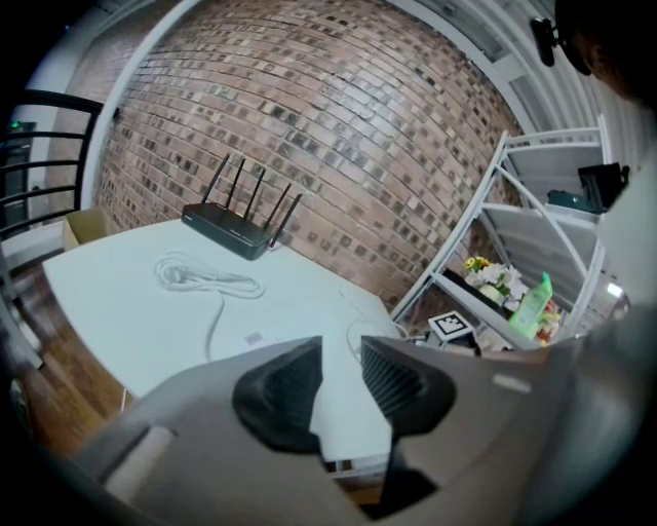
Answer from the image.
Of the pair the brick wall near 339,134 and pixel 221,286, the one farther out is the brick wall near 339,134.
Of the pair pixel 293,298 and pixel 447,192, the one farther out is pixel 447,192.
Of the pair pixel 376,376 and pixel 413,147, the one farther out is pixel 413,147.
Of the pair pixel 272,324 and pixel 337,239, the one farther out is pixel 337,239.
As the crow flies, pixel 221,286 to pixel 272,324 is 0.118 meters.
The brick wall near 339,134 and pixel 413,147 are 0.308 meters apart.
